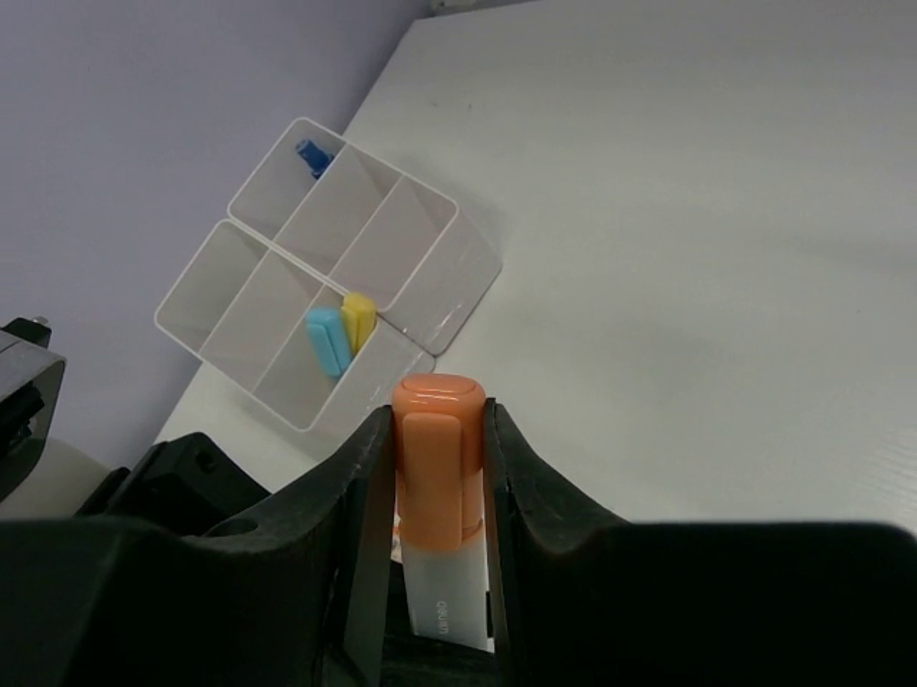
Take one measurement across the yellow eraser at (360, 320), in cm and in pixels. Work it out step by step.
Physical span ≈ 3.2 cm
Opposite edges: (353, 292), (366, 339)
Span in the image = sqrt((366 - 353)^2 + (339 - 292)^2) = 49 px
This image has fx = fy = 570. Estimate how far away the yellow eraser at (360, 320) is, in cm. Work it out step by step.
Depth = focal length * physical span / span in the image = 570 * 3.2 / 49 = 37.2 cm
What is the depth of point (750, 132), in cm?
36.8
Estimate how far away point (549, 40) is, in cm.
53.0
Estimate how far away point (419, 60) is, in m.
0.648
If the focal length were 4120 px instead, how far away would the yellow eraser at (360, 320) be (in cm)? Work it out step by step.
Depth = focal length * physical span / span in the image = 4120 * 3.2 / 49 = 269.1 cm
